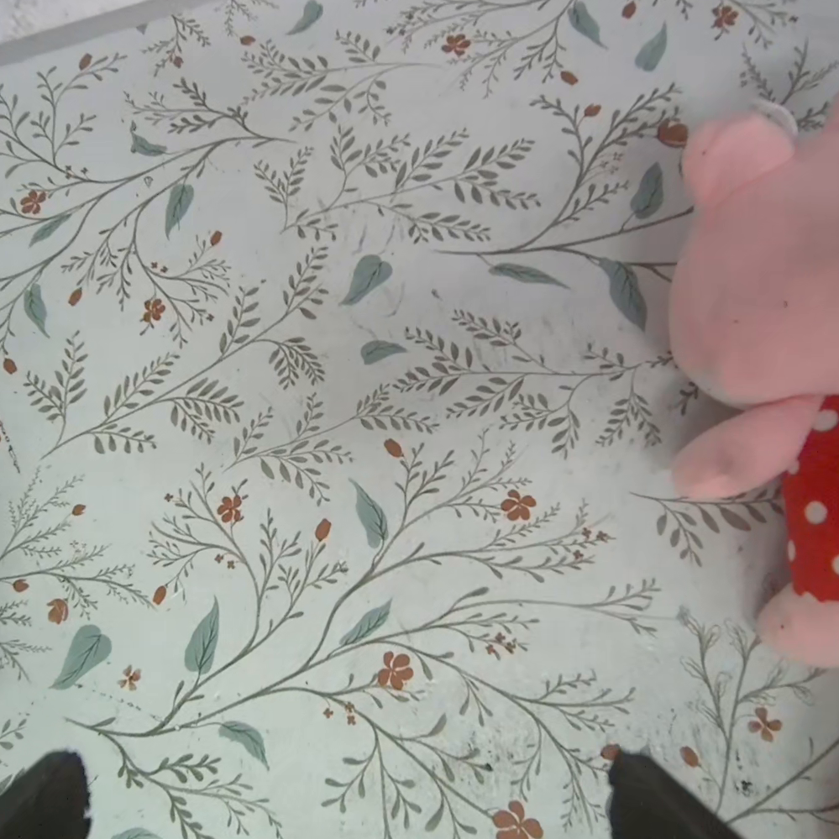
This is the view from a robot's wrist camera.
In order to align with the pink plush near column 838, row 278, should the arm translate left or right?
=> right
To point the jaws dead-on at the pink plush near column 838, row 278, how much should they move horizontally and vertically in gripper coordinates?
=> right by 6.5 inches and up by 2.1 inches
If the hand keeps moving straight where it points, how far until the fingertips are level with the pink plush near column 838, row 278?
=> about 5.1 inches
